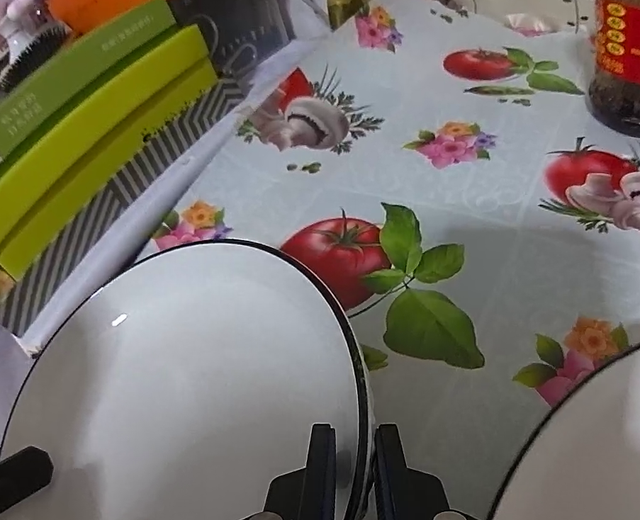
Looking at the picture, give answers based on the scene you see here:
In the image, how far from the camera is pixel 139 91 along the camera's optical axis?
342 mm

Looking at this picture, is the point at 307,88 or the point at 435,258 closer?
the point at 435,258

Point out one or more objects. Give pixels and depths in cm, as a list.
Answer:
- jar (636, 34): 18.3 cm
- tablecloth (489, 183): 23.6 cm

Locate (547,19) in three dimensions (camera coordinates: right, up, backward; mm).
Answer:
(222, 256, -352)

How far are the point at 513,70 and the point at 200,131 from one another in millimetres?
294

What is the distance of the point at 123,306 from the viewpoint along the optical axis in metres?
0.192

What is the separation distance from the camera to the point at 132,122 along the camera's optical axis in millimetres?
349

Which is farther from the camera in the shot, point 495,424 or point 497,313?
point 497,313

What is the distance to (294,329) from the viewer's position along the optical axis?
156 mm

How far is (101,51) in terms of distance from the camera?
31.3 centimetres

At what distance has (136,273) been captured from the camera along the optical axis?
0.625 ft

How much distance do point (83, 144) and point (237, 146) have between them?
0.443 feet

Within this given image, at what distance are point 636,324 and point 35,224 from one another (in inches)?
15.61

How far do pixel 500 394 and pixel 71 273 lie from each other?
33.7cm

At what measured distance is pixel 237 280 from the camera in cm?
17.6

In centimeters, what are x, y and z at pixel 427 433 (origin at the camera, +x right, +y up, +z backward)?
(4.1, -6.6, -15.4)

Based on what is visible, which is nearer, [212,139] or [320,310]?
[320,310]

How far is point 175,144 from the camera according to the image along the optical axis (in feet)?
1.278
